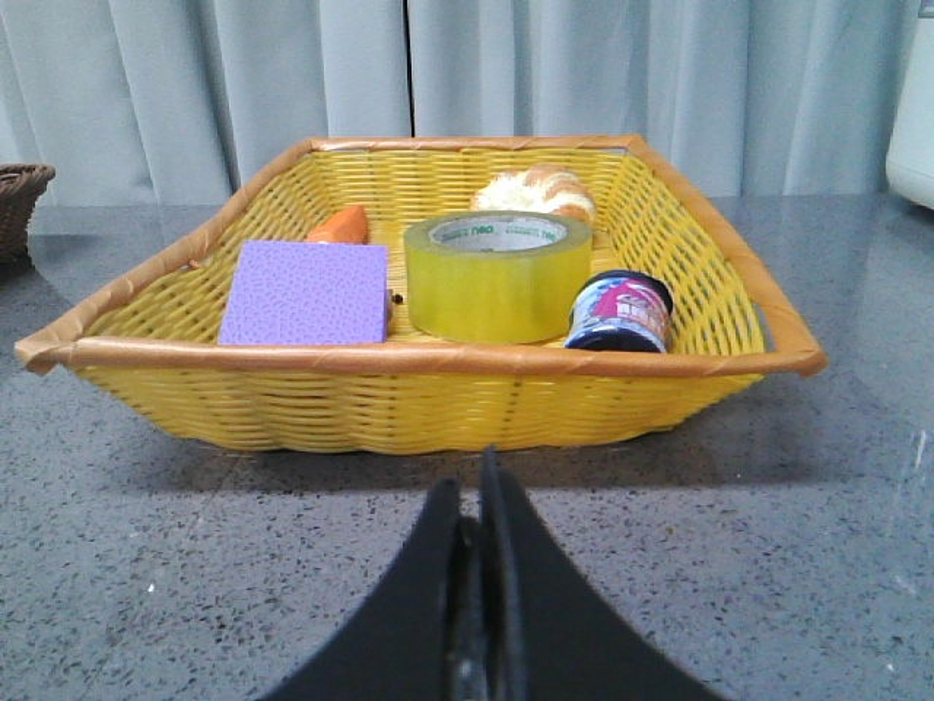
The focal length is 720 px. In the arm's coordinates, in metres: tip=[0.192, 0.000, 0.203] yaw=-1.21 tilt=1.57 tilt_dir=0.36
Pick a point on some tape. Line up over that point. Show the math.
Tape: pixel (498, 276)
Going straight down, the gripper lands: below the picture
Offset right in the picture ≈ 0.011 m
Offset up in the picture ≈ 0.265 m
Picture right, in the arm's axes = (cos(yaw), sin(yaw)) = (cos(-1.21), sin(-1.21)) = (0.353, -0.936)
Picture up, in the arm's axes = (-sin(yaw), cos(yaw)) = (0.936, 0.353)
Move = offset right × picture right + offset up × picture up = 0.011 × (0.353, -0.936) + 0.265 × (0.936, 0.353) = (0.252, 0.083) m
Target = tip + move = (0.192, 0.000) + (0.252, 0.083) = (0.444, 0.083) m
Length of the move = √(0.252² + 0.083²) = 0.265 m
Lined up before the move (within 0.02 m)? 0.265 ≥ 0.02, so no
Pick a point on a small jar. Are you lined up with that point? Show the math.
Small jar: pixel (619, 311)
Going straight down, the gripper lands: below the picture
Offset right in the picture ≈ 0.061 m
Offset up in the picture ≈ 0.195 m
Picture right, in the arm's axes = (cos(yaw), sin(yaw)) = (cos(-1.21), sin(-1.21)) = (0.353, -0.936)
Picture up, in the arm's axes = (-sin(yaw), cos(yaw)) = (0.936, 0.353)
Move = offset right × picture right + offset up × picture up = 0.061 × (0.353, -0.936) + 0.195 × (0.936, 0.353) = (0.204, 0.012) m
Target = tip + move = (0.192, 0.000) + (0.204, 0.012) = (0.396, 0.012) m
Length of the move = √(0.204² + 0.012²) = 0.204 m
Lined up (within 0.02 m)? 0.204 ≥ 0.02, so no
